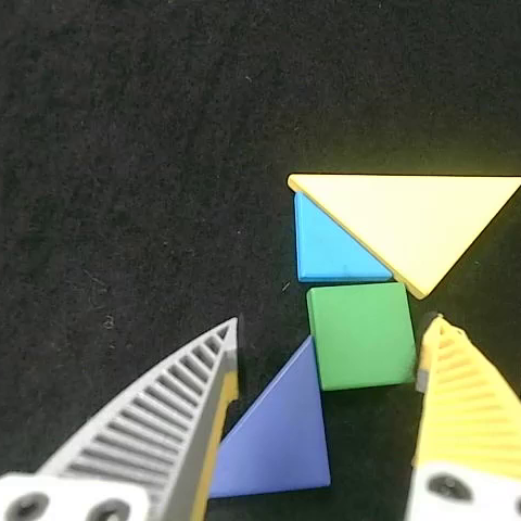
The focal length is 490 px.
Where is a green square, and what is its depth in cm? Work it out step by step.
Position in the image: (360, 337)
Edges: (357, 284), (367, 387)
Size in the image = sqrt((367 - 357)^2 + (387 - 284)^2) = 103 px
True size: about 3.5 cm
Depth = focal length * true size / size in the image = 490 * 3.5 / 103 = 16.7 cm
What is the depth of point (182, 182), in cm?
19.4
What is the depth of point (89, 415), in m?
0.163
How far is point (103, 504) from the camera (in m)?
0.070
